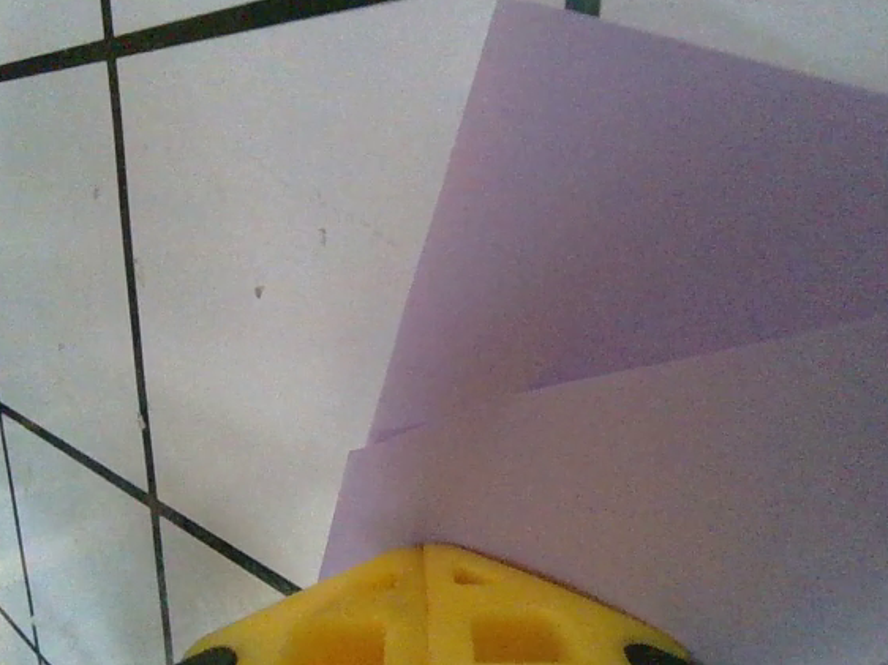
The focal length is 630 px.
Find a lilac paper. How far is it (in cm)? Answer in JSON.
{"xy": [659, 199], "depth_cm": 6.0}
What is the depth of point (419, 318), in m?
0.085
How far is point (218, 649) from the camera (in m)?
0.064
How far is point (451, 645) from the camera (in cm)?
6.4
